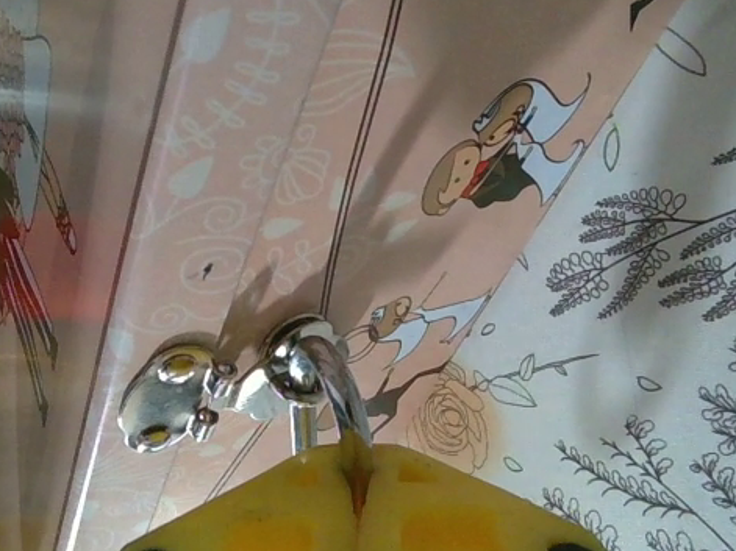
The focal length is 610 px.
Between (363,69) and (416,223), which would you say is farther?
(416,223)

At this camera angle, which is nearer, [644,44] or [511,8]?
[511,8]

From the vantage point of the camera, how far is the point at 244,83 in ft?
0.21

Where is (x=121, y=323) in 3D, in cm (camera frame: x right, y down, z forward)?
(-3.2, 0.6, 7.7)

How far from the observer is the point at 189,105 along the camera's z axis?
63 millimetres

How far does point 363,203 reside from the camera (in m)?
0.09

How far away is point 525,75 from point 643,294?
0.05 m

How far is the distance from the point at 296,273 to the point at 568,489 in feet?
0.25

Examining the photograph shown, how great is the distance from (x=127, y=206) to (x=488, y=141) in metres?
0.06

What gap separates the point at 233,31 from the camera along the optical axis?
60 millimetres

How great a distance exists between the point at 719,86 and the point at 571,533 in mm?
76

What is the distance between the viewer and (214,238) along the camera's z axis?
77 millimetres

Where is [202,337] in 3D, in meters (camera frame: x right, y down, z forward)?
(-0.024, 0.009, 0.088)

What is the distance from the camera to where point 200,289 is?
81 millimetres

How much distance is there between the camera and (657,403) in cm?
11.2

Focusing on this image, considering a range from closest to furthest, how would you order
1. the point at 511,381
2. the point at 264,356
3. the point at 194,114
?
the point at 194,114 → the point at 264,356 → the point at 511,381

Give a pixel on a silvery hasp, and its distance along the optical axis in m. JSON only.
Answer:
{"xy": [177, 401], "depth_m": 0.090}

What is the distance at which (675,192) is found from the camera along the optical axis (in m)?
0.11
